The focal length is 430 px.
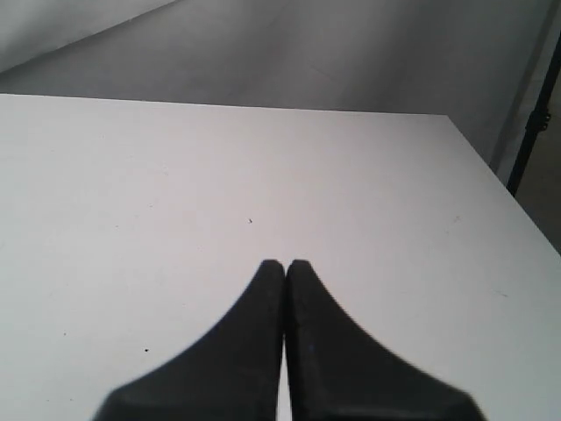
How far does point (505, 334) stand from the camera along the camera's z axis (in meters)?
0.34

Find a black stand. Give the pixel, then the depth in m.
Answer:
(534,123), 0.858 m

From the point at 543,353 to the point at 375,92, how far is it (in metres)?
0.67

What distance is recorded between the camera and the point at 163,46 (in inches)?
33.47

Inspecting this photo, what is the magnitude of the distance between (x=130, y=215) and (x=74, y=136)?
7.50 inches

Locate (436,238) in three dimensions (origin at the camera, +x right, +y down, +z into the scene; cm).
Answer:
(15.7, 4.5, 43.5)

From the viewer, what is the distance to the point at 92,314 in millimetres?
330

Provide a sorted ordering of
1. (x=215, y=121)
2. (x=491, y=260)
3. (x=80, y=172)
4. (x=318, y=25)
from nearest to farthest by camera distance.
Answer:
(x=491, y=260) → (x=80, y=172) → (x=215, y=121) → (x=318, y=25)

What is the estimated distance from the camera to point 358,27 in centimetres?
83.5

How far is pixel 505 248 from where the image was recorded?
42.9cm

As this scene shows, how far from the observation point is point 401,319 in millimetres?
348

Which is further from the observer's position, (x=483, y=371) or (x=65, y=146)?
(x=65, y=146)

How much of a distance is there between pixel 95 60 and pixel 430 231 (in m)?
0.73

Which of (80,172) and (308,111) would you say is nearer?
(80,172)

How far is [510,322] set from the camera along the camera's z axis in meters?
0.35

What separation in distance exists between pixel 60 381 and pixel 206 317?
104 mm

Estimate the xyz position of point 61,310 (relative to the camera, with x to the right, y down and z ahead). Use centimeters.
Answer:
(-16.5, 8.9, 33.1)

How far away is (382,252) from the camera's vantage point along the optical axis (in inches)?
16.23
